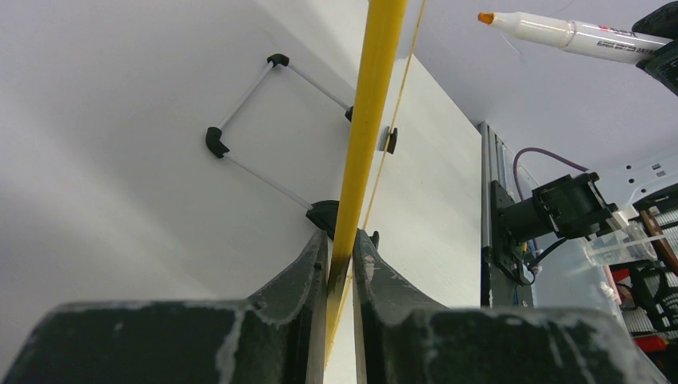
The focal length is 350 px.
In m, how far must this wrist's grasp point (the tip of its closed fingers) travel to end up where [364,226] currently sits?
0.197

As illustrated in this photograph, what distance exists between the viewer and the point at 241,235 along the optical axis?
251mm

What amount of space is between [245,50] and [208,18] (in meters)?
0.043

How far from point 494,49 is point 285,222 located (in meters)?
0.626

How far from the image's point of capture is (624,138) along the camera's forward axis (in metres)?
0.740

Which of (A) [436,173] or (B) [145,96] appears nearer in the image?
(B) [145,96]

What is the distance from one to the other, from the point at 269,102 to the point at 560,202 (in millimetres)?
426

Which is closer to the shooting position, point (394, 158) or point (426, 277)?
point (426, 277)

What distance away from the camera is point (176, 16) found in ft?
0.994

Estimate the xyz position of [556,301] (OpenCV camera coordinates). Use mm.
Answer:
(376, 192, 609)

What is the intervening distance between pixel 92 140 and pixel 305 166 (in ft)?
0.548

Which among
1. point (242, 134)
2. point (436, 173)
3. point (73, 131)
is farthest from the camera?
point (436, 173)

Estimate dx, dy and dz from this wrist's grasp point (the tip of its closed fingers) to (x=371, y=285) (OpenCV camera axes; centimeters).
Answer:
(0.9, 0.4, -6.3)

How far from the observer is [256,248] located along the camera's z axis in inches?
10.03

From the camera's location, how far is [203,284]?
8.59 inches

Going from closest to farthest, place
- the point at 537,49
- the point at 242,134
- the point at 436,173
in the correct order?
the point at 242,134 → the point at 436,173 → the point at 537,49

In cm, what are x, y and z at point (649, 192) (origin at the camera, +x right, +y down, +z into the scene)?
(40.1, -0.1, 44.9)

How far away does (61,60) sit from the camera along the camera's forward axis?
0.220 m

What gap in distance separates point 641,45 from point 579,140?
773mm

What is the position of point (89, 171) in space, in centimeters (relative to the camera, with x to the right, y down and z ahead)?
(-15.1, -1.3, 20.3)

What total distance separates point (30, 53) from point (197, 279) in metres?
0.172

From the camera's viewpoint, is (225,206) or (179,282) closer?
(179,282)

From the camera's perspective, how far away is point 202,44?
0.310m

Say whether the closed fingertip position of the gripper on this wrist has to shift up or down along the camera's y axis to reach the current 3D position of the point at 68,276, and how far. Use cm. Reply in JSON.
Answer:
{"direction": "down", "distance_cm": 2.4}

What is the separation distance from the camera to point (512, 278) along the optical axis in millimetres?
513

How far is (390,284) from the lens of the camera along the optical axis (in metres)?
0.087

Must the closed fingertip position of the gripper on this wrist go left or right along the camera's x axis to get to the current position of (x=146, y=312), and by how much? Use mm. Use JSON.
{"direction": "left", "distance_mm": 18}
